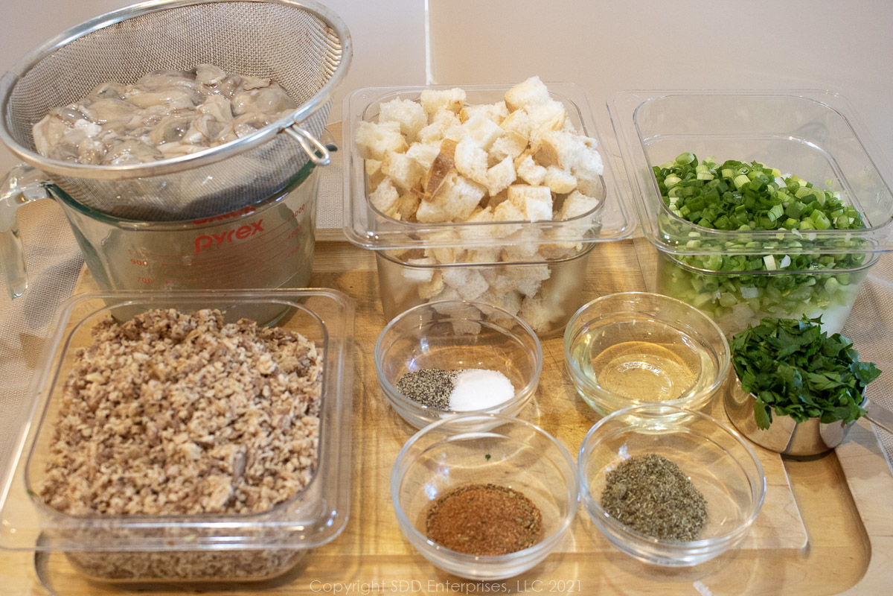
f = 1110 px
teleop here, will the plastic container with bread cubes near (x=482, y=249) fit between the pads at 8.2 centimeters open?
No
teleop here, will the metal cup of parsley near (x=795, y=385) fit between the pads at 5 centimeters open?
No
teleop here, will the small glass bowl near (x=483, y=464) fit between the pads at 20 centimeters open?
Yes
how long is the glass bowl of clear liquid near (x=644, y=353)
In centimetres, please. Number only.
9.5
